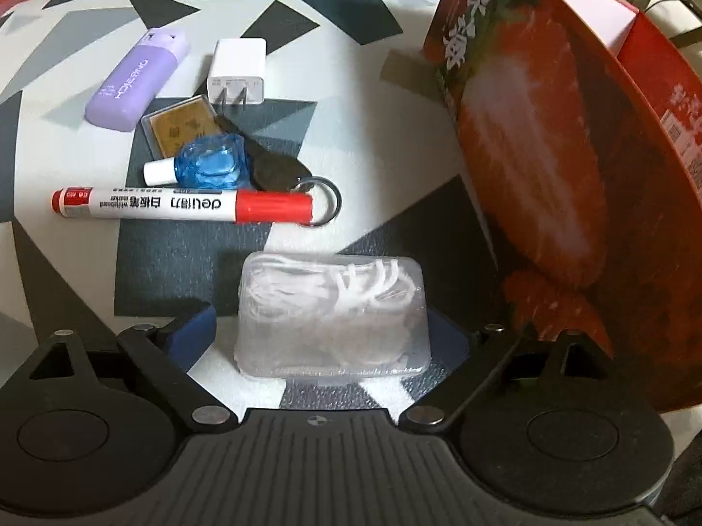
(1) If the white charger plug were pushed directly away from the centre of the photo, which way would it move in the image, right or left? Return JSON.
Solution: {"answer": "left"}
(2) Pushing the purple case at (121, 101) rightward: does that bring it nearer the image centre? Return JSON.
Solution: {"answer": "yes"}
